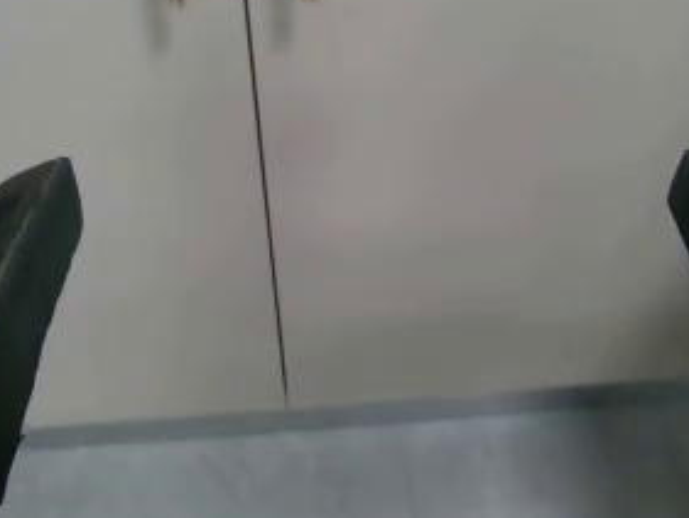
[request] If I'm looking through this camera, how far away is the cabinet doors at pixel x=251, y=60? Give it in mm.
[reply] Its depth is about 540 millimeters.
[request] What's the z-distance of the surface at x=52, y=84 from the camera? Give it in mm.
[reply] About 528 millimeters from the camera.
[request] Depth estimate for the surface at x=344, y=123, please. Give it in mm.
[reply] The depth is 585 millimeters.
[request] Tell me how far it is between the cabinet doors at pixel x=251, y=60 and the surface at x=344, y=123. Give it in mm.
[reply] It comes to 86 millimeters.
[request] If you measured straight from the surface at x=52, y=84 to the surface at x=650, y=47 with a ruler, what would you get? Give it in mm.
[reply] Close to 421 millimeters.
[request] I need to know if the surface at x=354, y=25 is closer than 400 millimeters to the camera. Yes or no?
[reply] no
